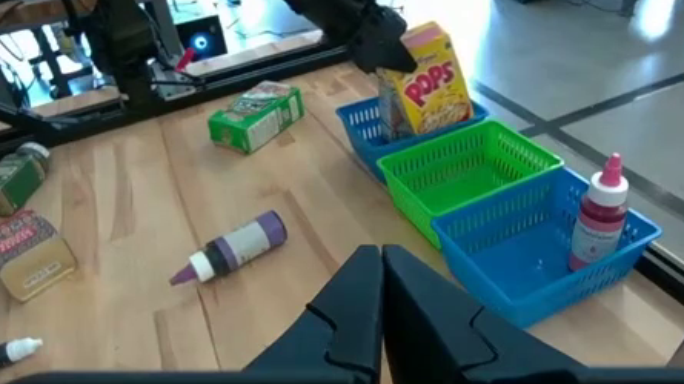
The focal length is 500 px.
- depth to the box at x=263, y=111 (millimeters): 672
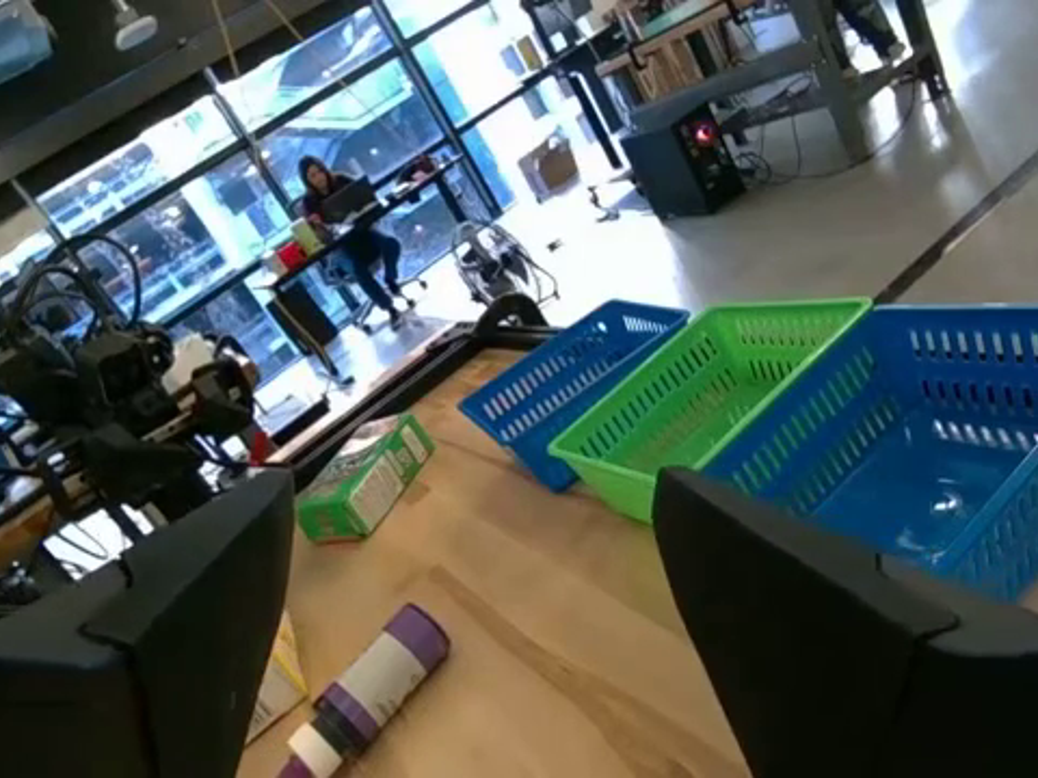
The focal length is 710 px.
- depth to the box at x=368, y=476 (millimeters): 578
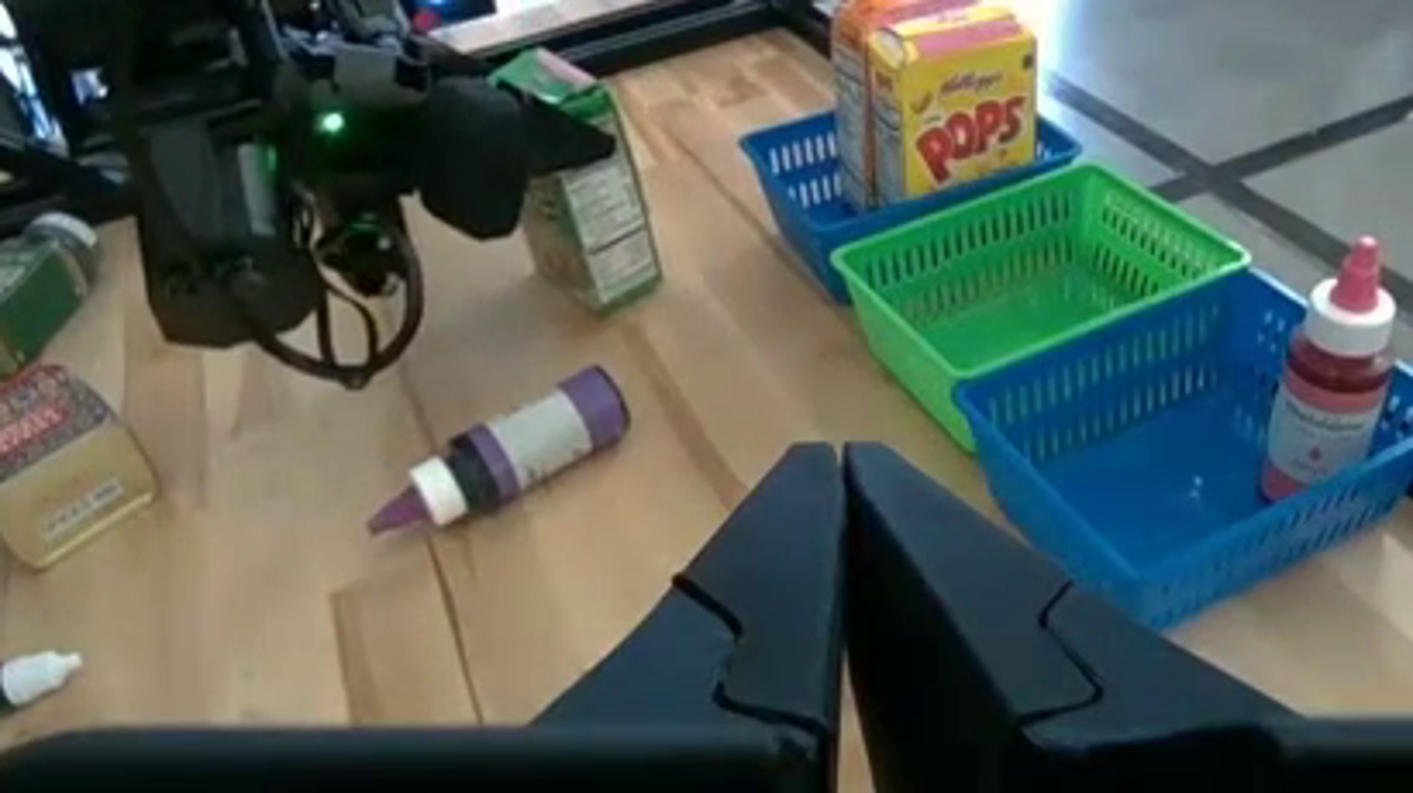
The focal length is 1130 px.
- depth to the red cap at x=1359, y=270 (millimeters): 375
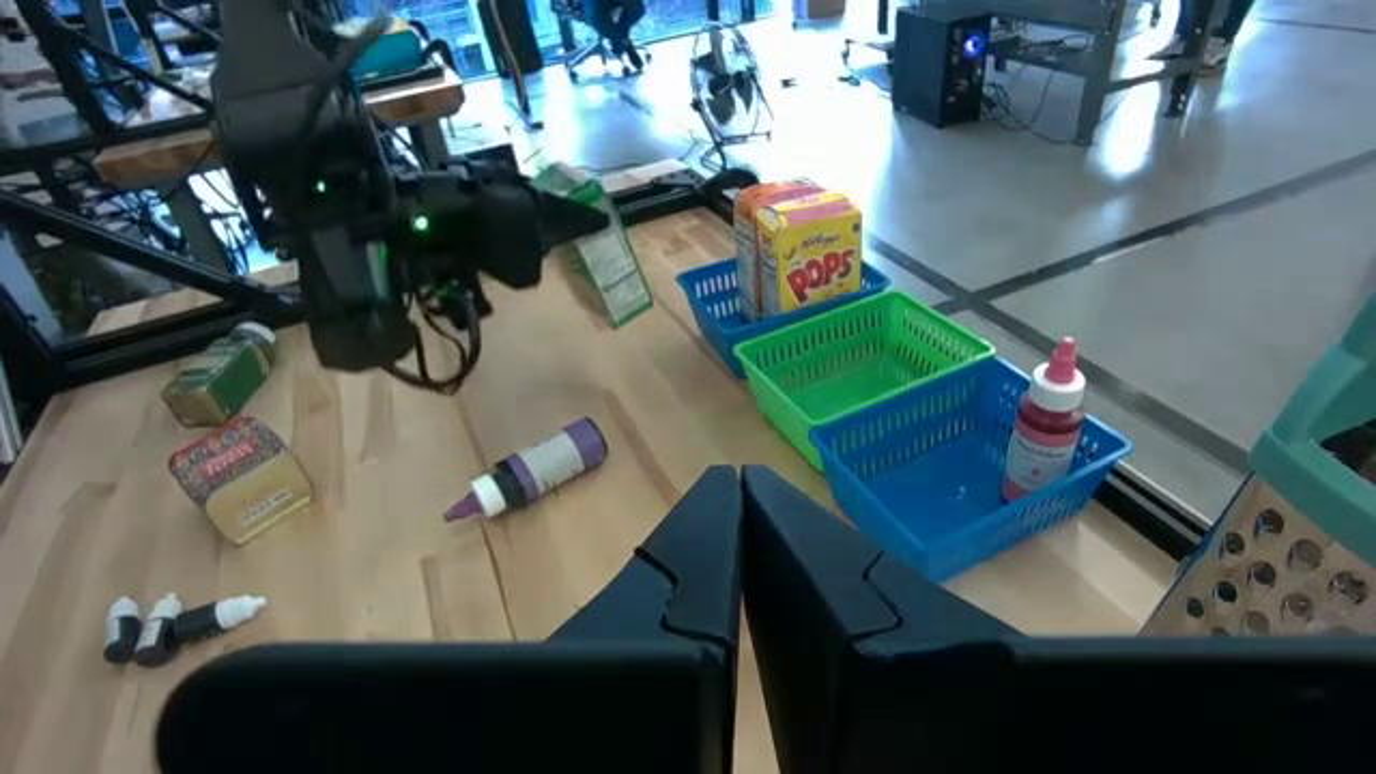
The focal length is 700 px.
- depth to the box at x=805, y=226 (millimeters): 522
